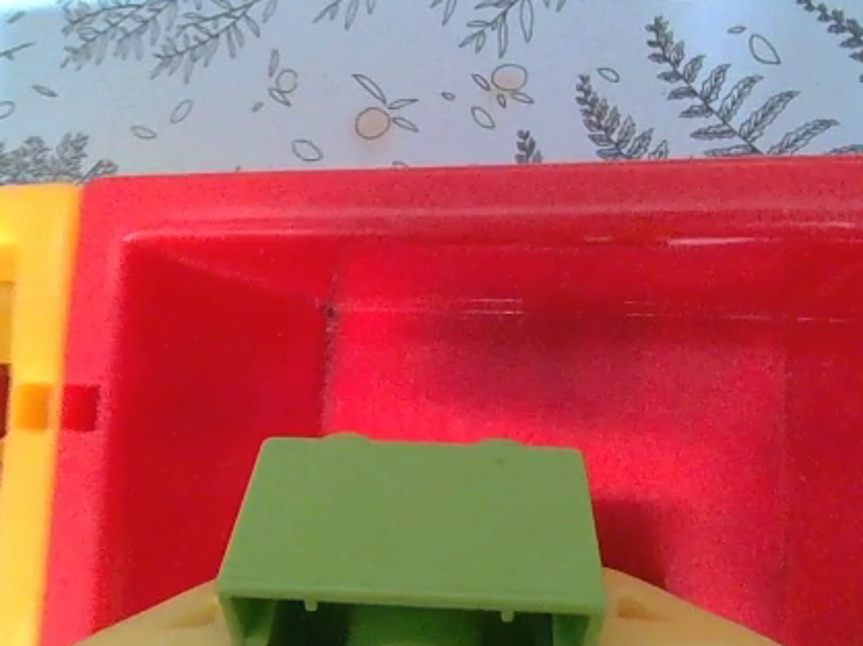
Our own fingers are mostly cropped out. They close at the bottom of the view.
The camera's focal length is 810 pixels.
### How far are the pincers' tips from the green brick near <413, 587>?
about 26 mm

